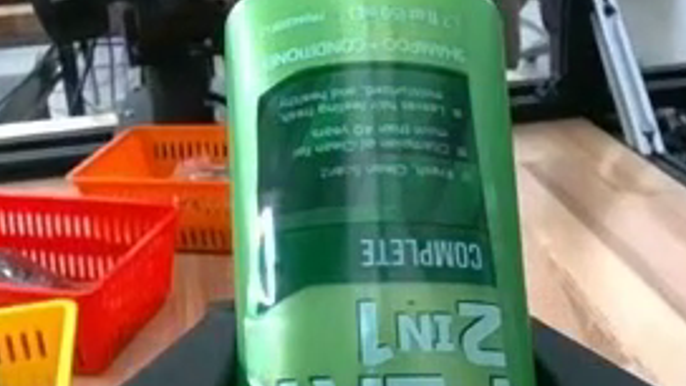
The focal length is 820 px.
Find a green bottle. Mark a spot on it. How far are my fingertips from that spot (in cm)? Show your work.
Where the fingertips would meet: pixel (377, 369), depth ≈ 11.0 cm
Green bottle: pixel (377, 293), depth ≈ 8.5 cm
Ahead = object depth − fingertip depth = 8.5 − 11.0 = -2.5 cm
Right of the fingertips ≈ -0.2 cm
Down from the fingertips ≈ -1.2 cm
Straight-line distance = √(ahead² + right² + down²) = √((-2.5)² + (-0.2)² + (-1.2)²) = 2.8 cm
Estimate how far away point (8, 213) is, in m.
0.631
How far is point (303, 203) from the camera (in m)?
0.091
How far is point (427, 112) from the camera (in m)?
0.093
